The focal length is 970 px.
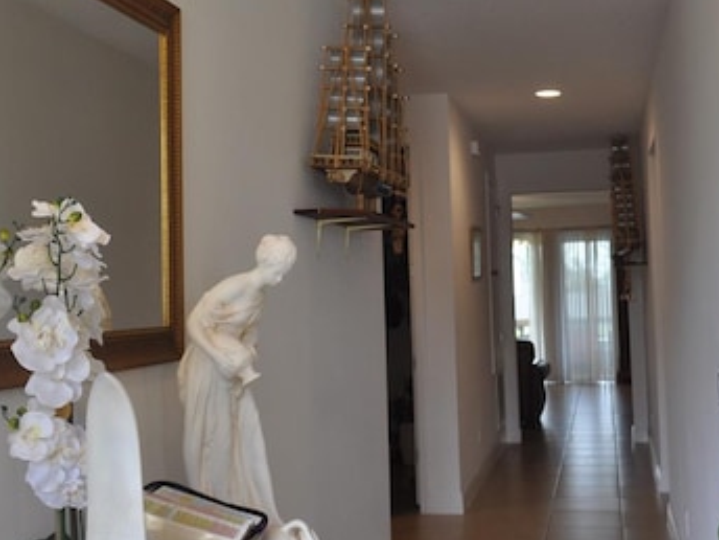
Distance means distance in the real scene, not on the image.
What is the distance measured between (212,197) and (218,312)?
2.11 feet

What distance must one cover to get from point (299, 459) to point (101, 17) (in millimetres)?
1646

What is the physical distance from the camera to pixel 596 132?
7.57 m

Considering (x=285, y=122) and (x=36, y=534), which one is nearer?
(x=36, y=534)

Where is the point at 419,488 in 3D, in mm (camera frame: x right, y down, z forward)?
(380, 1388, 6150)

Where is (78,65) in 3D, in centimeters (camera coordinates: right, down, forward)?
(-57, -41, 196)

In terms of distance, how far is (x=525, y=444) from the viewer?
28.6 feet

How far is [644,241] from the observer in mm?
7366

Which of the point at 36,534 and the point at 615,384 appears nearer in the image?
the point at 36,534

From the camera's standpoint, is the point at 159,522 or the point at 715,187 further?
the point at 715,187

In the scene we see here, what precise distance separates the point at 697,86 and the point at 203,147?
163 cm

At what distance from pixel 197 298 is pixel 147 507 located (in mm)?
826

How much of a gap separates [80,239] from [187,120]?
1.03 m

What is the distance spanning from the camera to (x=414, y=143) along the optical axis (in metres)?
6.15

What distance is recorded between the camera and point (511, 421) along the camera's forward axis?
348 inches

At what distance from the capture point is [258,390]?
2825 mm

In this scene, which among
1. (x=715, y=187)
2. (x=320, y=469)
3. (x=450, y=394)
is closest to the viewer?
(x=715, y=187)

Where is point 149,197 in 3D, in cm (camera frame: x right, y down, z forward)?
(-47, -16, 219)

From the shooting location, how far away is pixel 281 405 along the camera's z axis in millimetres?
3012

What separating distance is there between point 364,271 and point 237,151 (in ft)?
4.91

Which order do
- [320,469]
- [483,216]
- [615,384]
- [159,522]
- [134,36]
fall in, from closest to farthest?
1. [159,522]
2. [134,36]
3. [320,469]
4. [483,216]
5. [615,384]

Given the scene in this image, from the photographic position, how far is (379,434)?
4.26 m

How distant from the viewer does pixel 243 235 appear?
2.79m
